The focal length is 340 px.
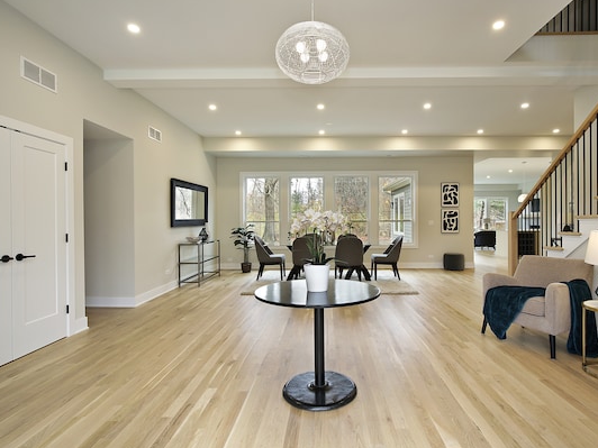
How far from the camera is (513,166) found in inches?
419

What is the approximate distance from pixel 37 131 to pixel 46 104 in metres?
0.33

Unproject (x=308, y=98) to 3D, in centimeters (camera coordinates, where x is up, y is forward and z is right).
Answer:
(196, 534, 16)

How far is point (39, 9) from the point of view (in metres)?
3.23

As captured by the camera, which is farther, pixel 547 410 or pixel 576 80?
pixel 576 80

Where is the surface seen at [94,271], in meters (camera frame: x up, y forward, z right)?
(-0.69, 5.16, -2.98)

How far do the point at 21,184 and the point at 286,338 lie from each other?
2921mm

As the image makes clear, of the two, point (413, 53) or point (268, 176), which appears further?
point (268, 176)

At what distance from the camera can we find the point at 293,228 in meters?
2.47

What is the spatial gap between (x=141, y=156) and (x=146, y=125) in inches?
22.2

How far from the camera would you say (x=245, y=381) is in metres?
2.67

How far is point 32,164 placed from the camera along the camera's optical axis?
3431 millimetres

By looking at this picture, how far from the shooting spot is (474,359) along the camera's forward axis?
9.74ft

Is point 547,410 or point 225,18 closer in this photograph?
point 547,410

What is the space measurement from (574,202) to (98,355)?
6655mm

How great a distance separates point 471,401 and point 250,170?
748 cm

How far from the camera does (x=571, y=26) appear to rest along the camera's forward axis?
15.7 feet

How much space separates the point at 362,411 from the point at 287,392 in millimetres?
542

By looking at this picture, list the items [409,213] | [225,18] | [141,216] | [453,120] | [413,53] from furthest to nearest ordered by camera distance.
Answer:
[409,213]
[453,120]
[141,216]
[413,53]
[225,18]

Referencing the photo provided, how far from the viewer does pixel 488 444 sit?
183cm

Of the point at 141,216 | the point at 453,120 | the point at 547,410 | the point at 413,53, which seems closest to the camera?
the point at 547,410

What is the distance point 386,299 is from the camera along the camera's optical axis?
17.7ft

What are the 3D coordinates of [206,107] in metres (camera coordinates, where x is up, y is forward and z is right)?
(1.96, 5.83, -1.55)
